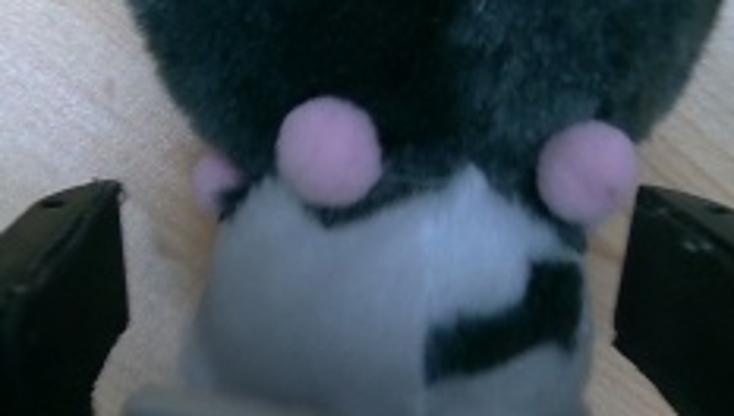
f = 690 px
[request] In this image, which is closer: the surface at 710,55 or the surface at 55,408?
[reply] The surface at 55,408.
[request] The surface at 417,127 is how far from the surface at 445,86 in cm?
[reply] 0.5 cm.
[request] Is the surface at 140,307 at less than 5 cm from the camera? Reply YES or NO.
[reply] NO.
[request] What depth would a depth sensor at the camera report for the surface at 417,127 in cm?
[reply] 6.8 cm.
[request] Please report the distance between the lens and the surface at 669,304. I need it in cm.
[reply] 8.7 cm.
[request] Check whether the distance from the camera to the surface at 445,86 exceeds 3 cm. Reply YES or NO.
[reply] YES.
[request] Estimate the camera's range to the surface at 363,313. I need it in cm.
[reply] 6.7 cm.
